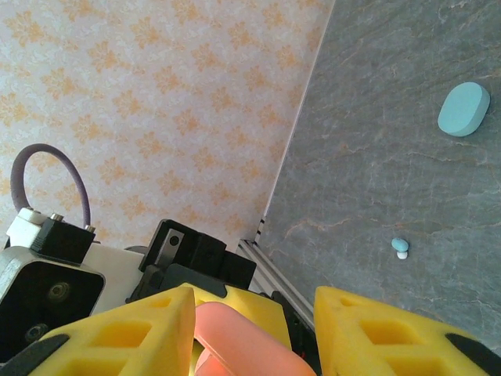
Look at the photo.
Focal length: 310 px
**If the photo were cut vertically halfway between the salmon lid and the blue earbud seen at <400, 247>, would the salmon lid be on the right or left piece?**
Left.

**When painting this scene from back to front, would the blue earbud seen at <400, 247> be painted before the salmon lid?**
Yes.

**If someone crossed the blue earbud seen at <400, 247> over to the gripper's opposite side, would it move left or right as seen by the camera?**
Left.

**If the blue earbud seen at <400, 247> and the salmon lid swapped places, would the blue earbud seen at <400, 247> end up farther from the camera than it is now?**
No.

